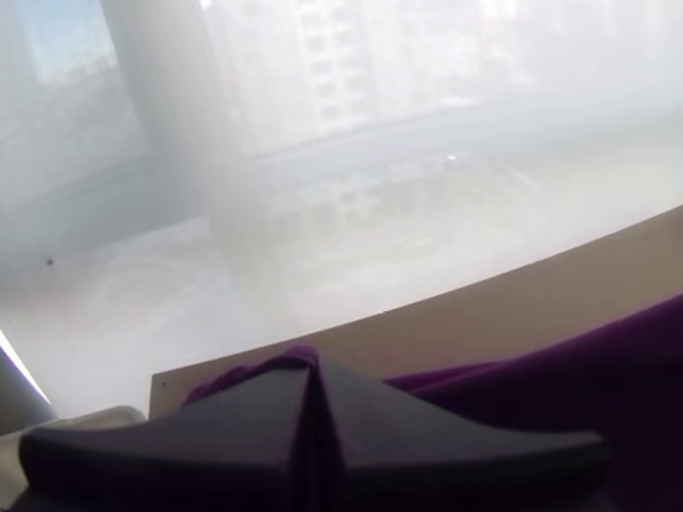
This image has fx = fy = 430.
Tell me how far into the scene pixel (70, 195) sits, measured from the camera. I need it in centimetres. 60.2 cm.
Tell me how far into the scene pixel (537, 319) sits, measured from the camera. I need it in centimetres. 56.7 cm.
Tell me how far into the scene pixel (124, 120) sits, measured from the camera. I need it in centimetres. 57.0 cm.
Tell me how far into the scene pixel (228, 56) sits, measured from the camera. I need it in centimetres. 56.1 cm.
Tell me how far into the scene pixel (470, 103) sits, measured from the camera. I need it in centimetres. 68.2 cm.
